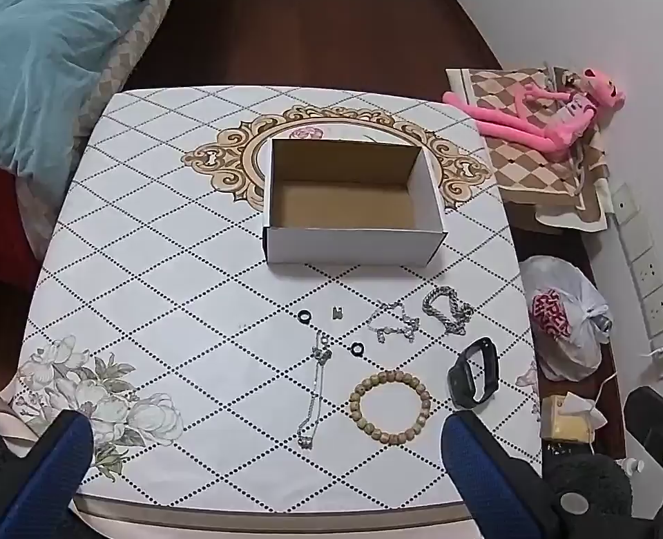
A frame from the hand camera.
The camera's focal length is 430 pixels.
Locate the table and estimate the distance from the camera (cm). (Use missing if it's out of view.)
column 151, row 304, 41.3 cm
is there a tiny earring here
Yep.
